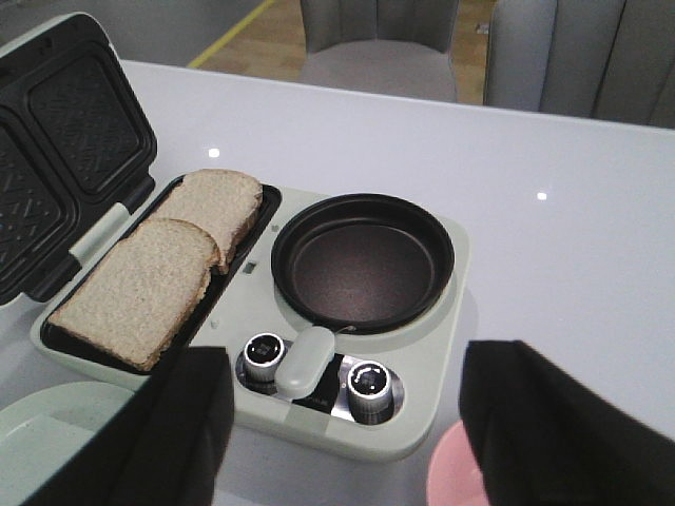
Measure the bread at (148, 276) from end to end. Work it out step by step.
Real size ≈ 13.3 cm
Edge pixels: (96, 347), (189, 223)
Size in the image = sqrt((189 - 96)^2 + (347 - 223)^2) = 155 px
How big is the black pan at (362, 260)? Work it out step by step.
Real size ≈ 16.0 cm
Edge pixels: (272, 264), (452, 264)
Size in the image = 452 - 272 = 180 px
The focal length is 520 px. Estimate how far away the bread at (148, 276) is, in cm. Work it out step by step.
Distance = focal length * real size / size in the image = 520 * 13.3 / 155 = 44.6 cm
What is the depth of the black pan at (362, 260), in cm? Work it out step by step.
Distance = focal length * real size / size in the image = 520 * 16.0 / 180 = 46.2 cm
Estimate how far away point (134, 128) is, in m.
0.56
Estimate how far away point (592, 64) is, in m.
1.11
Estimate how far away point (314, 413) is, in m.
0.38
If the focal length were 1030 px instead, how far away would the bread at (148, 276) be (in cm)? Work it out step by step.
Distance = focal length * real size / size in the image = 1030 * 13.3 / 155 = 88.4 cm
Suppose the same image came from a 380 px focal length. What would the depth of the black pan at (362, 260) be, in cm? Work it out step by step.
Distance = focal length * real size / size in the image = 380 * 16.0 / 180 = 33.8 cm
